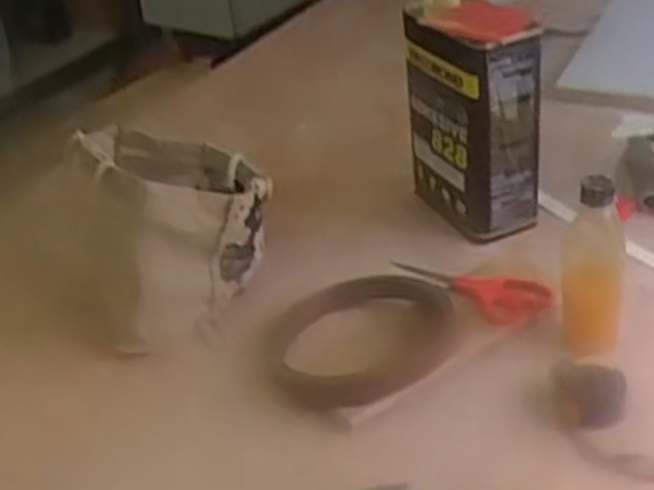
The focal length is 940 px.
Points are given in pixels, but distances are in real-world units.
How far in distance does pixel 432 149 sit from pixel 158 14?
77.52 inches

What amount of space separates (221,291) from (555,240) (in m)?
0.384

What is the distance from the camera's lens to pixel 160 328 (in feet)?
3.192

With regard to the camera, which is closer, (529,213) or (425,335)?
(425,335)

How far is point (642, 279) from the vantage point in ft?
3.136

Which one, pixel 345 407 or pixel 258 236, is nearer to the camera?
pixel 345 407

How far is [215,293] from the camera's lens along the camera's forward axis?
3.200ft

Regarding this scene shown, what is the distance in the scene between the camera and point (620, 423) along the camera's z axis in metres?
0.851

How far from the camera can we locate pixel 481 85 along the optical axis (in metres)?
0.953

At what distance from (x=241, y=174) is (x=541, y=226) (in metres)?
0.348

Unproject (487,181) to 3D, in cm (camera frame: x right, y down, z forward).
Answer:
(17.5, -6.9, 102.1)

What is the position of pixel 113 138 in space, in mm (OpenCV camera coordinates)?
(-242, -121, 1065)

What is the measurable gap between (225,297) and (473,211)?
294mm

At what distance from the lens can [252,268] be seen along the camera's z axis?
39.34 inches

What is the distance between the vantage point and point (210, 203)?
0.935m

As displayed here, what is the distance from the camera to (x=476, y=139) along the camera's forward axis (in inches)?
38.98

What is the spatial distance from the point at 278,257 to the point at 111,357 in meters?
0.206

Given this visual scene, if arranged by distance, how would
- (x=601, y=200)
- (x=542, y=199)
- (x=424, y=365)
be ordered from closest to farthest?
(x=601, y=200) < (x=424, y=365) < (x=542, y=199)

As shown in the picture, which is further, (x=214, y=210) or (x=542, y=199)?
(x=542, y=199)

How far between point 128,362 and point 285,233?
233 millimetres

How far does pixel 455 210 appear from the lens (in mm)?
1071

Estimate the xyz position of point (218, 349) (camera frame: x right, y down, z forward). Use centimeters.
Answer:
(-10.9, 10.5, 94.2)

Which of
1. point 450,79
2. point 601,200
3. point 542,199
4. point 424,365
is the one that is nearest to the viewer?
point 601,200
